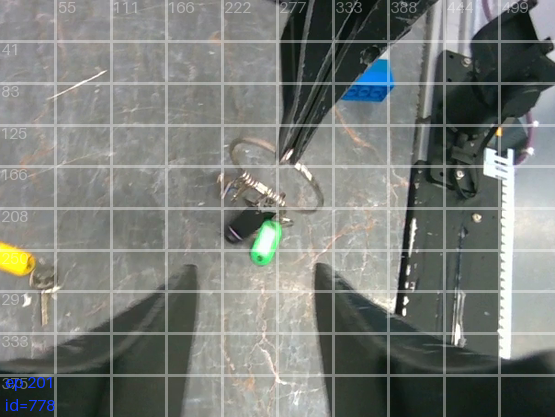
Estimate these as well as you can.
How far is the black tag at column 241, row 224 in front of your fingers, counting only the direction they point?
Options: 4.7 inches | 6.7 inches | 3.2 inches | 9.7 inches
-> 6.7 inches
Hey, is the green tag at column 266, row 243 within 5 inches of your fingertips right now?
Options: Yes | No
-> No
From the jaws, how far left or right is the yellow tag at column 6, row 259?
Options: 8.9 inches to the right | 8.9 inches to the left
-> 8.9 inches to the left
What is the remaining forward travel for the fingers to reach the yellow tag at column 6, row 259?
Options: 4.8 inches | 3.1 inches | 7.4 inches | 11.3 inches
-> 4.8 inches
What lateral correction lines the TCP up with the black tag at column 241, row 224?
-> 0.6 inches to the left
